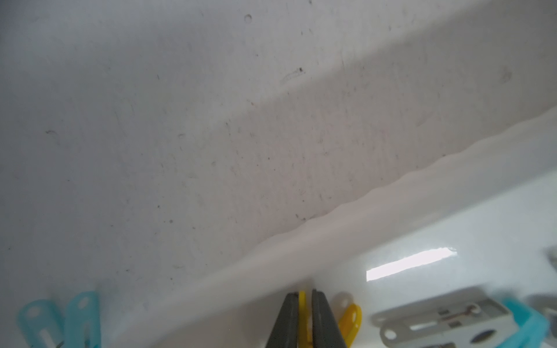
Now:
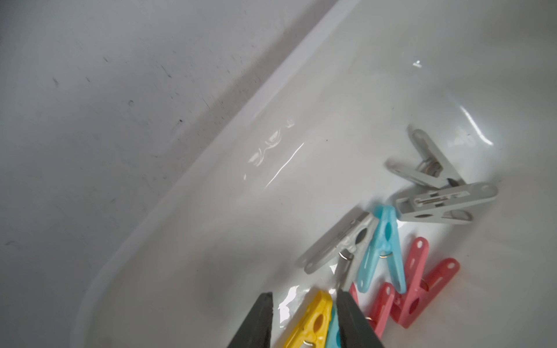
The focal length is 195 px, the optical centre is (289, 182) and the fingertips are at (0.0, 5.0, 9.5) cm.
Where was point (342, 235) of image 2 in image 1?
[451, 319]
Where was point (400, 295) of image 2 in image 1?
out of view
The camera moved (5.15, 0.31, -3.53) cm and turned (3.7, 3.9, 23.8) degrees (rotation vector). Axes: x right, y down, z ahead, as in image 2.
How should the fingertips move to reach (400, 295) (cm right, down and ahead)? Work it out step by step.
Match in image 1: out of view, so can't triangulate
Depth ≈ 13.6 cm
Right of the camera ≈ 7.7 cm
Down from the camera ≈ 7.4 cm
From the fingertips = (right, down, depth) - fingertips = (7.7, 7.4, 13.6) - (0.0, 5.0, 9.5) = (7.7, 2.4, 4.1) cm
Would closing now pinch that exact spot? no
